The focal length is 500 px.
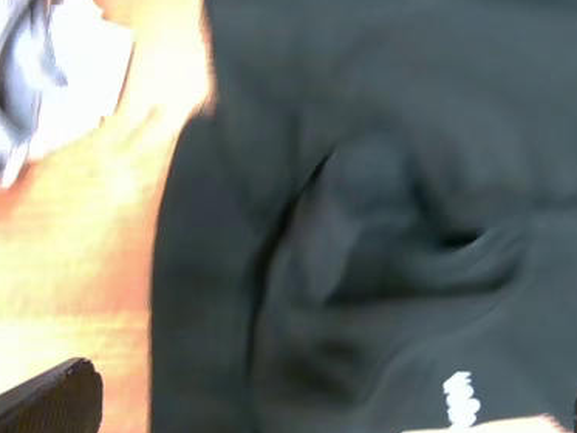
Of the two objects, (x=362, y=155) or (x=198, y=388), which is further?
(x=198, y=388)

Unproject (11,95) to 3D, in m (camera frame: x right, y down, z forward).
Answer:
(-0.131, -0.058, 0.252)

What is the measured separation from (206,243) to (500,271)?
0.173 meters

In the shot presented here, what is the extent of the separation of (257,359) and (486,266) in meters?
0.146

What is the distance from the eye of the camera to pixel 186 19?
286mm

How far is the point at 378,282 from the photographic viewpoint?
0.292 meters

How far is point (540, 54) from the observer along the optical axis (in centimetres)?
26.9

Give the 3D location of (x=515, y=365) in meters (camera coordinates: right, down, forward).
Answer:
(0.137, 0.090, 0.289)

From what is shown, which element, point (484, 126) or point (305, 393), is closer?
point (484, 126)

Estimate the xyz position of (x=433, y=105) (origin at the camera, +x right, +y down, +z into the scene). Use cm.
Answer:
(8.3, -6.3, 27.8)

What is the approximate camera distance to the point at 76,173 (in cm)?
30.0

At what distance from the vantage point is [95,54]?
10.84 inches

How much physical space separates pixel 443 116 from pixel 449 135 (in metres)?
0.011

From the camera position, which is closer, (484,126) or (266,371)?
(484,126)

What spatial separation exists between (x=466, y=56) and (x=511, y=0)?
0.040 metres

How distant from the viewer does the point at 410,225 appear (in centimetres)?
28.6

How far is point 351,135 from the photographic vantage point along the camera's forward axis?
284mm

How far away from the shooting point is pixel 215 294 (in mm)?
301

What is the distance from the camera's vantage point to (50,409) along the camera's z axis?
0.278 feet

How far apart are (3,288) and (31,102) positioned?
116 mm

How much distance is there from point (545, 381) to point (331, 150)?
7.43 inches
